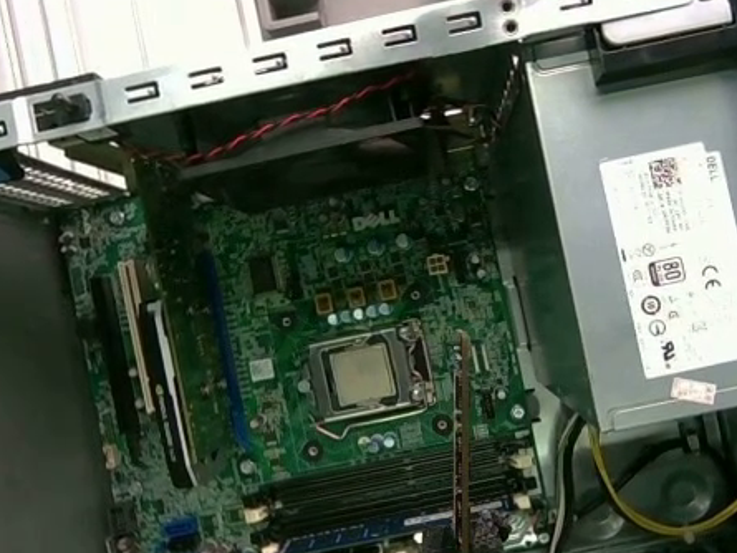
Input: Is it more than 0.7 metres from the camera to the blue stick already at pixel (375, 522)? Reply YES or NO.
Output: NO
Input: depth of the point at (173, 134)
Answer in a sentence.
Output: In this image, the depth of the point at (173, 134) is roughly 0.241 metres.
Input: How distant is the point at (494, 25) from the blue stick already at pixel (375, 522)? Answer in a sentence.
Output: The vector from the blue stick already at pixel (375, 522) to the point at (494, 25) has a length of 0.264 metres.
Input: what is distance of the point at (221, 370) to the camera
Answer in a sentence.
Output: The point at (221, 370) has a depth from the camera of 0.361 metres.
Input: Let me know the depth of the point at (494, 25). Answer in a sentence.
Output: The point at (494, 25) lies at roughly 0.217 metres from the camera.
